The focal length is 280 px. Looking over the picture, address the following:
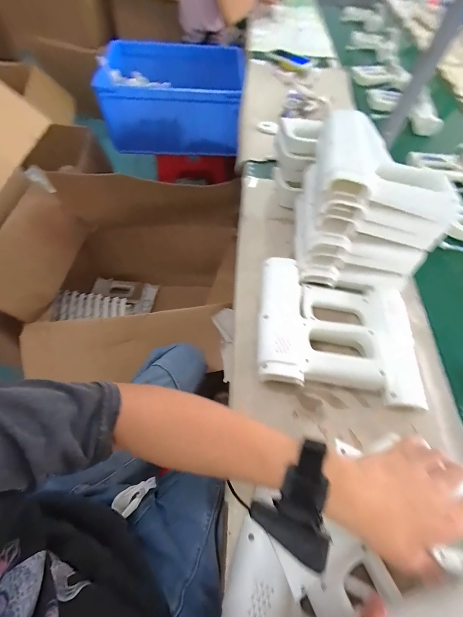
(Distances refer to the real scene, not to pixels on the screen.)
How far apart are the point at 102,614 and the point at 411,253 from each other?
2.011 feet

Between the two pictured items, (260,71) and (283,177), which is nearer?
(283,177)

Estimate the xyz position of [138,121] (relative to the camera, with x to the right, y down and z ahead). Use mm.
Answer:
(-349, -702, 1042)

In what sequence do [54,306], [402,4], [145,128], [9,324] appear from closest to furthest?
[9,324], [54,306], [145,128], [402,4]

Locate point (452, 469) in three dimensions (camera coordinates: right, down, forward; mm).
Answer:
(216, 158, 272)

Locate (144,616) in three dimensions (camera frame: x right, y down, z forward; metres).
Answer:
(-0.105, 0.371, 0.336)

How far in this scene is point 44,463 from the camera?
0.743ft

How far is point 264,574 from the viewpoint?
0.295 m

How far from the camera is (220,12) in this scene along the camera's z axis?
119.0 cm

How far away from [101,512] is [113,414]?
0.860ft

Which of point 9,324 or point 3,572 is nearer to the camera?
point 3,572

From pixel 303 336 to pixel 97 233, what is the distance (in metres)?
1.007

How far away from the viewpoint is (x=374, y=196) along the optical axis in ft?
1.171

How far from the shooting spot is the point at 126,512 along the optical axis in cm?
42.0

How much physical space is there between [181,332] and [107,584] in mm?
576

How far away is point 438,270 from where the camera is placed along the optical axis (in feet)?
2.069

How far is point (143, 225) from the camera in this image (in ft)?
3.762

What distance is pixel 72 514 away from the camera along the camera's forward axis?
401 millimetres

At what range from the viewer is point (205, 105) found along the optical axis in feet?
3.361

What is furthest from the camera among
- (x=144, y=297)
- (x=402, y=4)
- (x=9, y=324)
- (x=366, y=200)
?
(x=402, y=4)

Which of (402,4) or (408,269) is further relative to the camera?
(402,4)

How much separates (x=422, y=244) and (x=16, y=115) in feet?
3.070

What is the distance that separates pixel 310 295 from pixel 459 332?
40.7 cm
